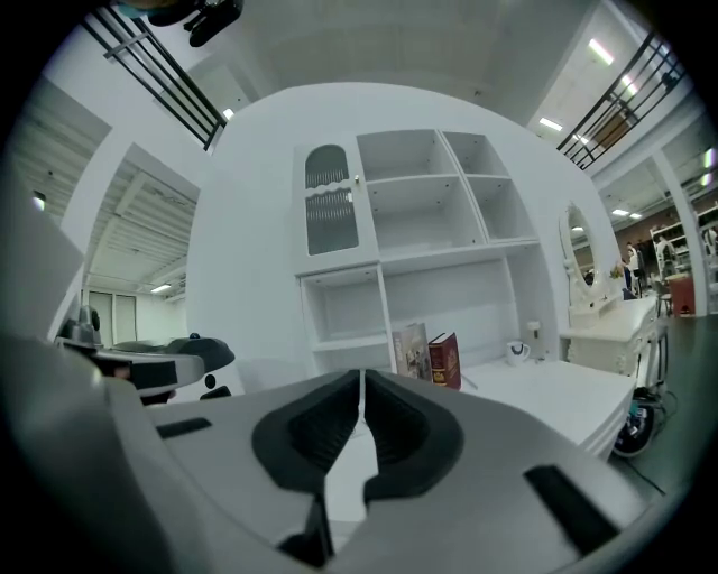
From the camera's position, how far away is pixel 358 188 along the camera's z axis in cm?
58.6

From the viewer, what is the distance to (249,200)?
97.1cm

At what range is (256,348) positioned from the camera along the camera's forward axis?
844 millimetres

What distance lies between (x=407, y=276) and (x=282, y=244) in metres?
0.71

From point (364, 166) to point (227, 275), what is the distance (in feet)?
3.50

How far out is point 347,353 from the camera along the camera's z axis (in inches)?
30.16

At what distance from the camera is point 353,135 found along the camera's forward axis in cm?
63.4

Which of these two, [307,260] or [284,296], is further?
[284,296]

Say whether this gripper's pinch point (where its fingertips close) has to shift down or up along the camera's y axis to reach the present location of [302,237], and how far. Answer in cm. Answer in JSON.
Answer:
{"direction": "up", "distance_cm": 23.2}

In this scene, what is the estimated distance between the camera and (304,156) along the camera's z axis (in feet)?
2.12

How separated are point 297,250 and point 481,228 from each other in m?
0.69

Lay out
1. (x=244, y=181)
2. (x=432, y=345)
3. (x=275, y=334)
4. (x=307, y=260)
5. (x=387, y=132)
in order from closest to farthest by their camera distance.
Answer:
(x=432, y=345)
(x=307, y=260)
(x=387, y=132)
(x=275, y=334)
(x=244, y=181)

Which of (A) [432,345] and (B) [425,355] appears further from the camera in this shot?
(B) [425,355]

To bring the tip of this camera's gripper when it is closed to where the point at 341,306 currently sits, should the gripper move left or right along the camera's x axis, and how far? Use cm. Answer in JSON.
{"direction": "left", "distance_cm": 9.1}

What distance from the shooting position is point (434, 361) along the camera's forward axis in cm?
48.4

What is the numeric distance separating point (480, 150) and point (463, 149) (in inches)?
3.74

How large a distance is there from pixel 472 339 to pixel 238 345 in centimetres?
129.8

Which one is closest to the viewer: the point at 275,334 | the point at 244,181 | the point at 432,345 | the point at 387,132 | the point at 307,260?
the point at 432,345

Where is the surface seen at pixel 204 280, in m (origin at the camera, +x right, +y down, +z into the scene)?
(-1.108, -0.039, 0.942)

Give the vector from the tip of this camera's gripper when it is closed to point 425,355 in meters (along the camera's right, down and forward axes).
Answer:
(0.252, 0.215, 0.497)

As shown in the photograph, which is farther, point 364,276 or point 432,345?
point 364,276

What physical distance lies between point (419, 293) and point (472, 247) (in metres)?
0.33

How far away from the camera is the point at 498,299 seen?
73.7 cm

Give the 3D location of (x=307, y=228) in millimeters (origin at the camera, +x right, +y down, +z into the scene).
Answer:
(-198, -214, 588)

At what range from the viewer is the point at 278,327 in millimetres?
844

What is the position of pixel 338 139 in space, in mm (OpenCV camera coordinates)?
(-111, -683, 639)

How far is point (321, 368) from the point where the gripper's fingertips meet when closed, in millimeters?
563
